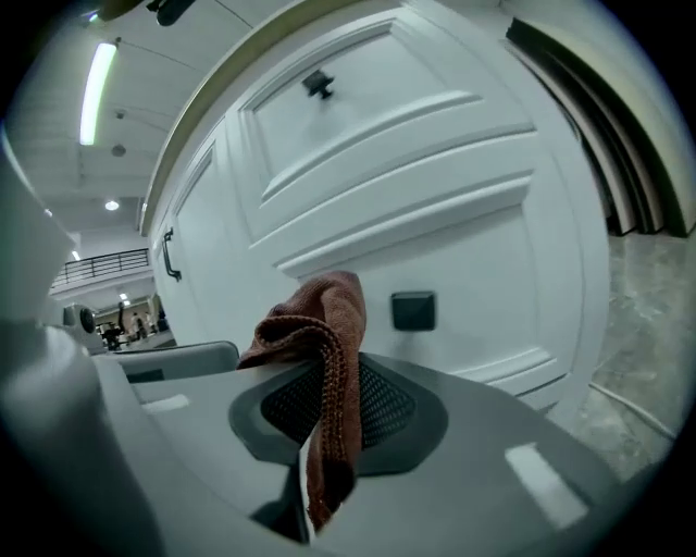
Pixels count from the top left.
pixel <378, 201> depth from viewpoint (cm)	11
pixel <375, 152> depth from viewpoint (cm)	11
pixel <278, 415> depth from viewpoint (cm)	5
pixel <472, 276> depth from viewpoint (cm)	10
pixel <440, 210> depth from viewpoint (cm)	10
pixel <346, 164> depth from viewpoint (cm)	12
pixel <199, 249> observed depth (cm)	22
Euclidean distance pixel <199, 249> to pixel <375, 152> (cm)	30
